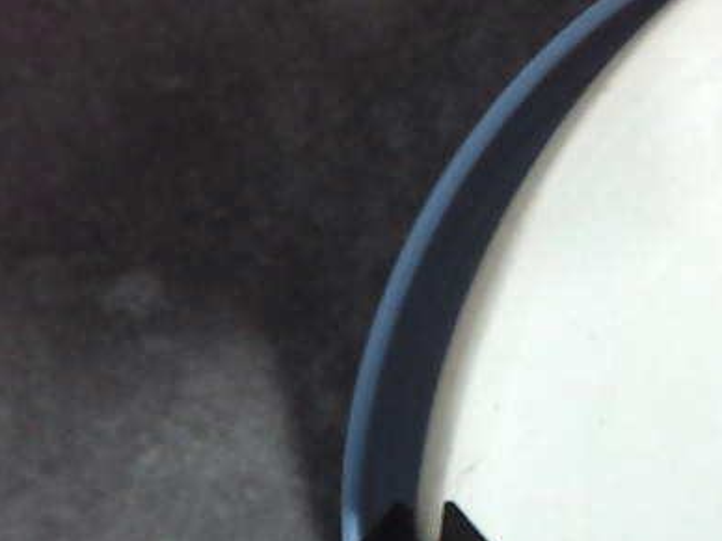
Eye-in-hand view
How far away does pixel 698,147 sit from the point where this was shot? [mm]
Estimated at 130 millimetres.
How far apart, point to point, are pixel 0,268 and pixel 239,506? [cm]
I'd say 5.9 centimetres.
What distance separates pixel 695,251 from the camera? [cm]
Approximately 13.7 centimetres.
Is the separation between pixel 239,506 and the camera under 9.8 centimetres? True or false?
false
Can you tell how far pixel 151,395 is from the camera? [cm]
Depth: 15.1 centimetres.
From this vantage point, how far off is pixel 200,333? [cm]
That's 15.1 centimetres.
